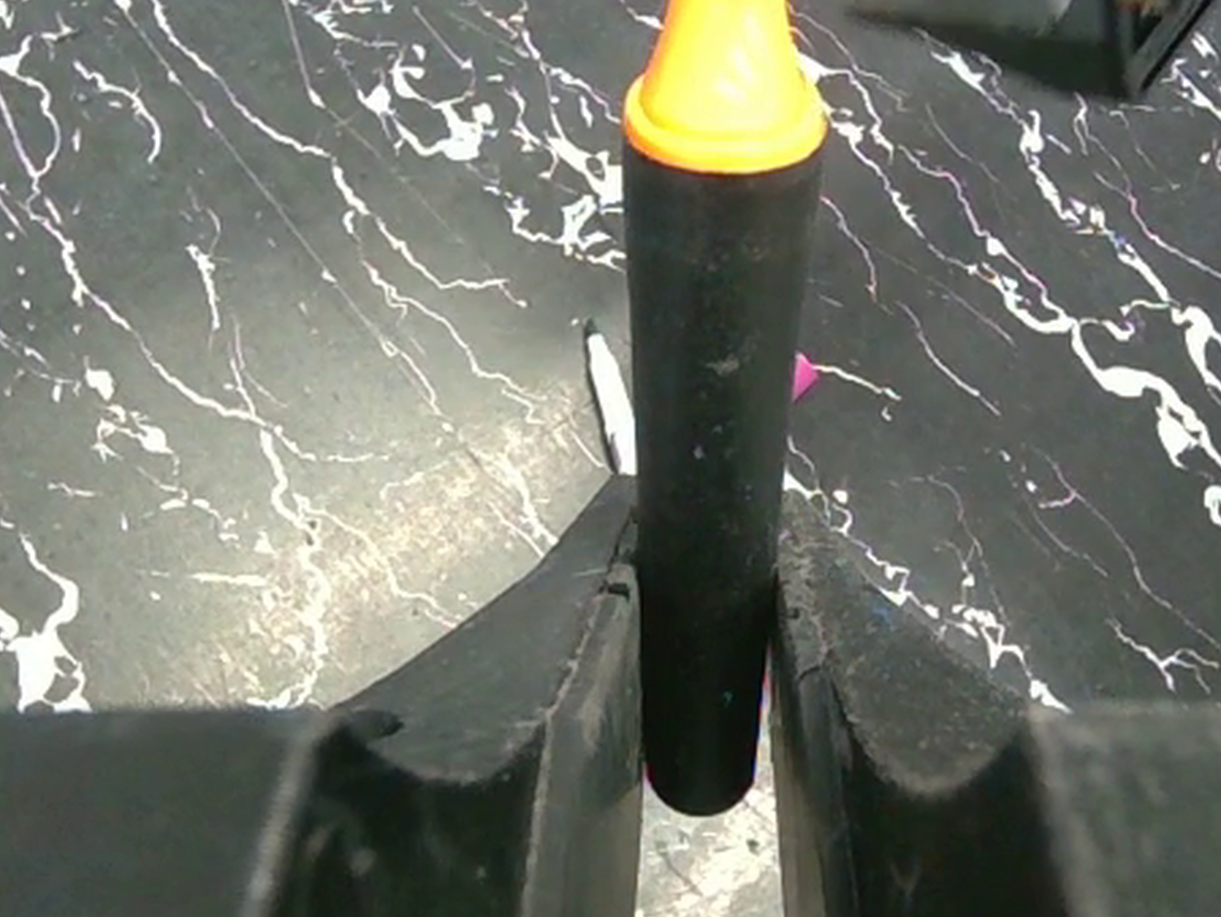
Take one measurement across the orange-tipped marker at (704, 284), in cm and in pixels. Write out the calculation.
True span ~ 1.4 cm
Edges: (630, 284), (804, 284)
Apparent span = 804 - 630 = 174 px
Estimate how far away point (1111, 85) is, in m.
0.287
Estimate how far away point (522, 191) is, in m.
0.388
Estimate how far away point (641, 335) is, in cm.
9.8
